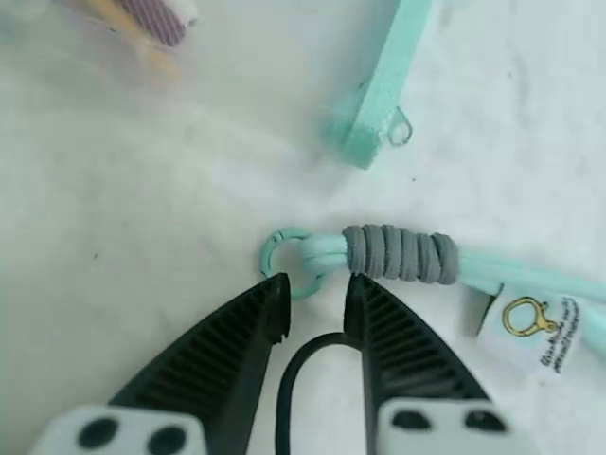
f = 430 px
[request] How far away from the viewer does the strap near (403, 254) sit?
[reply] ~15.0 cm
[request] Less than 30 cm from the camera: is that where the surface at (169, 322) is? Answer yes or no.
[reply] yes
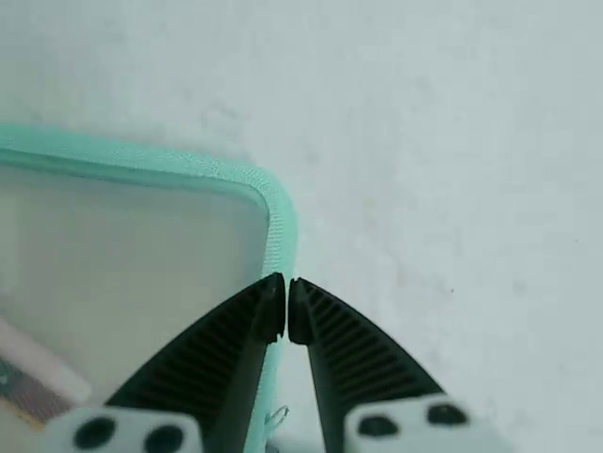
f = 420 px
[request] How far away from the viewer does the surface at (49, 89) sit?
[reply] ~18.0 cm
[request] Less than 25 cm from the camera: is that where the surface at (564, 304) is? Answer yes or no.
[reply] yes
